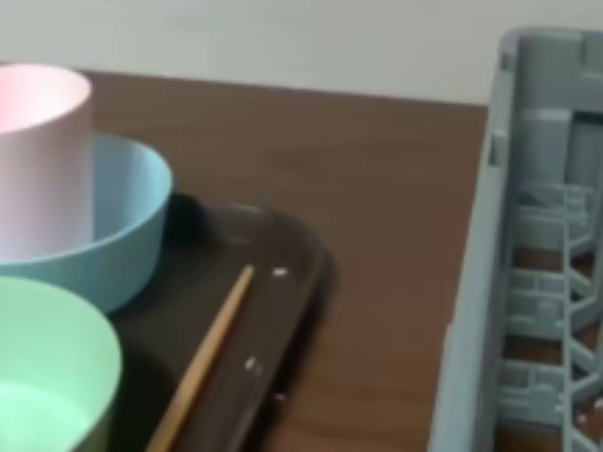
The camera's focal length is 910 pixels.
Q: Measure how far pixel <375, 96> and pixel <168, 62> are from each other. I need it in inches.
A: 5.9 in
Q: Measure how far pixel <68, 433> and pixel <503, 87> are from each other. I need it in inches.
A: 8.7 in
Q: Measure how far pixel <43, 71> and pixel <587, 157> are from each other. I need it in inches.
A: 10.5 in
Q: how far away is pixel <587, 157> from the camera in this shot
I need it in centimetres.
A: 45.3 cm
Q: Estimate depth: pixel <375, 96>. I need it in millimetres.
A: 616 mm
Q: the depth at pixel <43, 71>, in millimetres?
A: 412 mm
